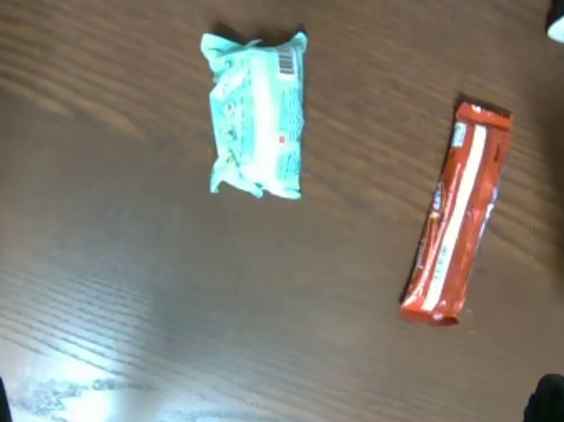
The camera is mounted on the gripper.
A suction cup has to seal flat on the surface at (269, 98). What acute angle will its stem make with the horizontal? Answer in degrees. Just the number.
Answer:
81
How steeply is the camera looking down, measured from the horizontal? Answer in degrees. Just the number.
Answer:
82
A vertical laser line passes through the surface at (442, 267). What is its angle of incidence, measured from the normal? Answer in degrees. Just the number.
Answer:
1
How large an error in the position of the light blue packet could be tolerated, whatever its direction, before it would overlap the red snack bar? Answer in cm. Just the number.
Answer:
10.8
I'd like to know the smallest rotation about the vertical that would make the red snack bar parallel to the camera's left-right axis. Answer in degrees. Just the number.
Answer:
74
